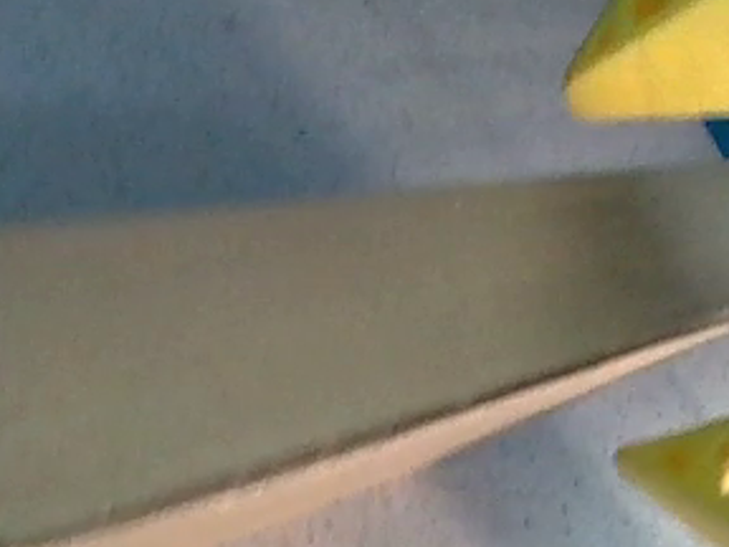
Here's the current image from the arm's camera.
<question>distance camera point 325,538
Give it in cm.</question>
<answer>35.9 cm.</answer>
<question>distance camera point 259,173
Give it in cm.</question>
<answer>42.8 cm.</answer>
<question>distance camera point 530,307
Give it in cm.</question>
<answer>22.4 cm.</answer>
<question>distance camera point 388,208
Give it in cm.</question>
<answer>21.1 cm.</answer>
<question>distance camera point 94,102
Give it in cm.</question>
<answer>39.2 cm.</answer>
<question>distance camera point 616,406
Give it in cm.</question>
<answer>50.6 cm.</answer>
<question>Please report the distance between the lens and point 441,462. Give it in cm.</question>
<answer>41.2 cm.</answer>
